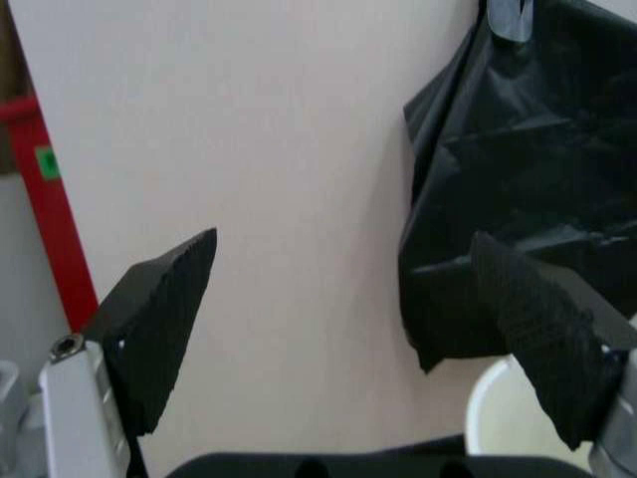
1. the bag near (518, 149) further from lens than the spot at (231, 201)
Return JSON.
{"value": false}
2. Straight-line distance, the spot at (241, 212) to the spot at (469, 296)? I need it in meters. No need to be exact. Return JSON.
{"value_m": 0.32}
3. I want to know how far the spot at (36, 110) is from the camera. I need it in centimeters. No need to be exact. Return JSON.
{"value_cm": 53}
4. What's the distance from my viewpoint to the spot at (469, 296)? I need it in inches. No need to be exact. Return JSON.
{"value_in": 16}
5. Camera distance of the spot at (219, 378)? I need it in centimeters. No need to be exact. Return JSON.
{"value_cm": 52}
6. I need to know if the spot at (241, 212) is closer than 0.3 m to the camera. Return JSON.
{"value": false}
